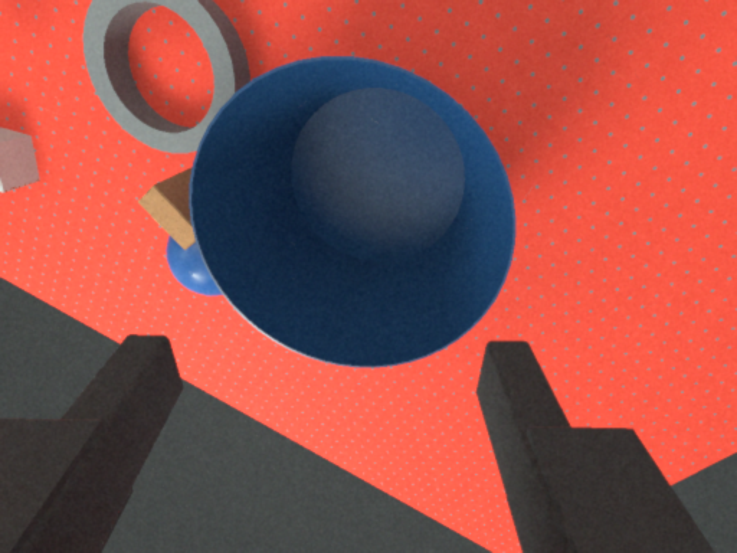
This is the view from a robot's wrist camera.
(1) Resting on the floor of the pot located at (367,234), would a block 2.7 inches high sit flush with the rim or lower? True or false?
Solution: true
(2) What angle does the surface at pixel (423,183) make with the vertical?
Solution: 90°
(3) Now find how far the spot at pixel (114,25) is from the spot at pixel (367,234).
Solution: 8.4 inches
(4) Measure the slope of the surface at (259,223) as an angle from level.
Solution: 79°
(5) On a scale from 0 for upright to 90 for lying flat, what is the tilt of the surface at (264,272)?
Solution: 10°
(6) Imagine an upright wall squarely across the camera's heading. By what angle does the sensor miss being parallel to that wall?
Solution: 59°
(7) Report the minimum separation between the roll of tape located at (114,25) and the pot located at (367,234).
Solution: 1.5 inches
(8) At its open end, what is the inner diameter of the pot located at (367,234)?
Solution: 6.4 inches
